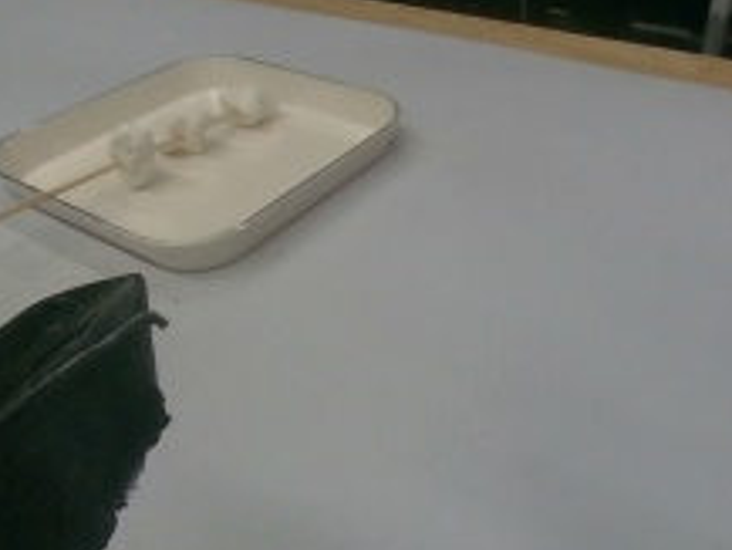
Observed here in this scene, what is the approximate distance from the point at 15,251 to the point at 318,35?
0.859 feet

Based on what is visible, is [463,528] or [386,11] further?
[386,11]

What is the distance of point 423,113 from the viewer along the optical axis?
392 mm

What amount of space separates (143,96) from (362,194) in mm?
152

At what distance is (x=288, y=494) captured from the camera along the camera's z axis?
0.208 meters

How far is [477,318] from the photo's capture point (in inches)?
10.17

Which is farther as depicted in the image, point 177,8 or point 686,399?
point 177,8

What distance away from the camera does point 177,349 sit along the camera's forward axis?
0.853 ft

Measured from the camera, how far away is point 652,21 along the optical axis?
65.68 inches

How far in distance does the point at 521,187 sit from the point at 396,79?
0.140 meters

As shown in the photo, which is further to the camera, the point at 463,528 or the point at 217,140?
the point at 217,140

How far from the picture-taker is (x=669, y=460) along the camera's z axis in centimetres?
20.3

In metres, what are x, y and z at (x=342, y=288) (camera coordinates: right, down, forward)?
(-0.008, 0.005, 0.278)

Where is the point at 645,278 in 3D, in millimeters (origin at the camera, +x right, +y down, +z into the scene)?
(105, 1, 266)

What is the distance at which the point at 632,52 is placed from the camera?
1.606 feet

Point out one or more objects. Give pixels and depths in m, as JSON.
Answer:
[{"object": "counter", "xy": [602, 278], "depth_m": 0.269}, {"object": "thin wooden stick", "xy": [21, 207], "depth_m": 0.334}]

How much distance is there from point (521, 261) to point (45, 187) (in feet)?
0.731

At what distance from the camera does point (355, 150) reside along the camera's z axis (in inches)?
12.84
